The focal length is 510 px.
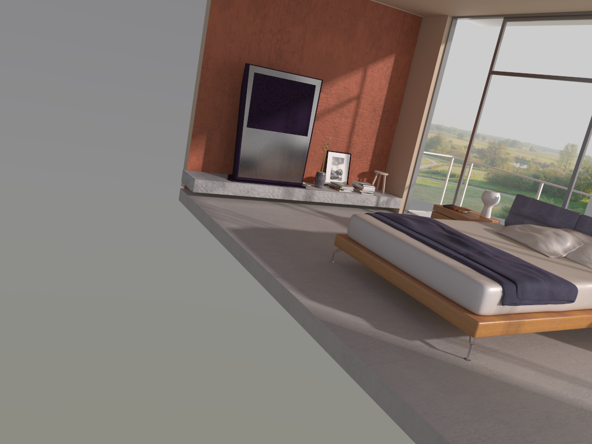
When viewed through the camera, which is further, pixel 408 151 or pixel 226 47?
pixel 408 151

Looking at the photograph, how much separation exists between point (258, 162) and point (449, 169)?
3517 mm

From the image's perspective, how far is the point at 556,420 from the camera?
3.18 m

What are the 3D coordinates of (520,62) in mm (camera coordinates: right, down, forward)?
(10034, -7160, 22963)

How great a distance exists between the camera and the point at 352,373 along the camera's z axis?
353cm

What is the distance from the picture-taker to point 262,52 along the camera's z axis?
722 cm

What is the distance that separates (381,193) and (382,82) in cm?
180

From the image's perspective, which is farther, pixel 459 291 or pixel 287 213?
pixel 287 213

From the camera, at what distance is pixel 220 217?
620 cm

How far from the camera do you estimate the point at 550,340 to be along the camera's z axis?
175 inches

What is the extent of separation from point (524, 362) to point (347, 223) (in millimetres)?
3603

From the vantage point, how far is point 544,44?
74.2 feet

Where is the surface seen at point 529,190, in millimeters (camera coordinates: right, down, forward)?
(10919, -1475, 23997)

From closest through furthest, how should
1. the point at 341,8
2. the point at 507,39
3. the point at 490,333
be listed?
the point at 490,333
the point at 341,8
the point at 507,39

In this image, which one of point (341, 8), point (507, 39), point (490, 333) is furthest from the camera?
point (507, 39)

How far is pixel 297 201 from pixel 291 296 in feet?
12.3

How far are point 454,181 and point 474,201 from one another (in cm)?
137

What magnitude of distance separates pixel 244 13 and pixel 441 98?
741 inches

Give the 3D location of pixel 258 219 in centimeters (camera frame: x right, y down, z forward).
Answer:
(-47, -3, 646)

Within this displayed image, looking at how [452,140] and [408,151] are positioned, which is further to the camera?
[452,140]

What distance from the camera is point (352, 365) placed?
354 centimetres

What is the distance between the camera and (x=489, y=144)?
23.9 meters

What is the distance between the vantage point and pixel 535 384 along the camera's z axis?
3588 millimetres
